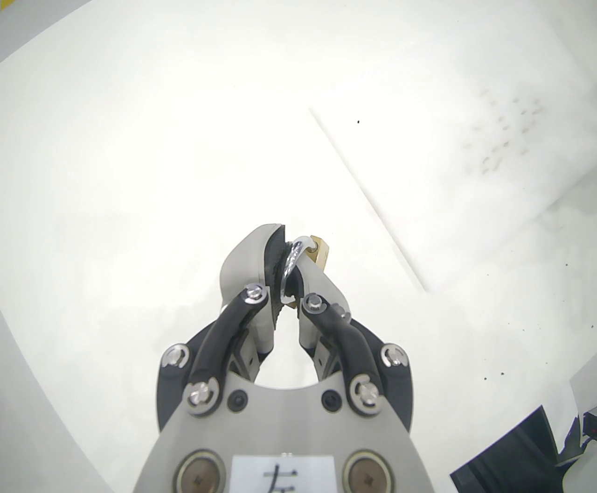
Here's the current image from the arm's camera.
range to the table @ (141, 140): 18.8 cm
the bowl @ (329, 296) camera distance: no bowl visible
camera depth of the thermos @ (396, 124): no thermos visible
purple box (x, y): not in view
